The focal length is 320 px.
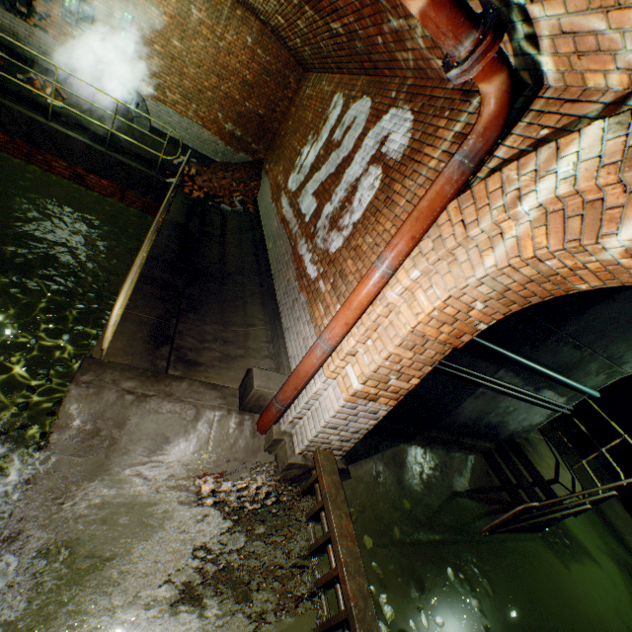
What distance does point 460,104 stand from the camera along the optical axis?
3.12 metres

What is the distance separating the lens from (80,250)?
384 inches

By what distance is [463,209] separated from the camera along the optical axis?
249cm

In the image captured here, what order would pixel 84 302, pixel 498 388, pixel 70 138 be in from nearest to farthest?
pixel 498 388, pixel 70 138, pixel 84 302

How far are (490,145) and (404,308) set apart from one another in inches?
55.3

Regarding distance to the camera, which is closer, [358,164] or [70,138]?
[358,164]

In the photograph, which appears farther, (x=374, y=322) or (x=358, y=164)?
(x=358, y=164)

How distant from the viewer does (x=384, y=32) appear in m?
3.74

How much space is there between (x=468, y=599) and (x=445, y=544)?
632mm

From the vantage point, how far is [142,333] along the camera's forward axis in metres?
4.38

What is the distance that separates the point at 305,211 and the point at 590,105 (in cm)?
438

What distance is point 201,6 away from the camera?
870 cm

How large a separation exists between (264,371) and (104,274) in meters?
9.15

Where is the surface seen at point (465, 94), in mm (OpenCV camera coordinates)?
(1472, -2181, 3109)

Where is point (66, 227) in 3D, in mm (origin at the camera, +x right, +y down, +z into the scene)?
(-7323, -2596, 9281)

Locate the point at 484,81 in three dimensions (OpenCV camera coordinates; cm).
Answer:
(112, -156, 211)

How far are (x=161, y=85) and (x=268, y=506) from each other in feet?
38.1

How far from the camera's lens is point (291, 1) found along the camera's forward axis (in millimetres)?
5508

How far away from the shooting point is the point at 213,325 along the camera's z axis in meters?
5.08

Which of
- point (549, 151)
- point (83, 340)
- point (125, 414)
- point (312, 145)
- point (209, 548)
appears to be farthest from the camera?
point (83, 340)

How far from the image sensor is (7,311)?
29.2ft

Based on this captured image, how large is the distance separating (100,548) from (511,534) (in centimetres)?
618

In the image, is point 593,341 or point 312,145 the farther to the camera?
point 312,145
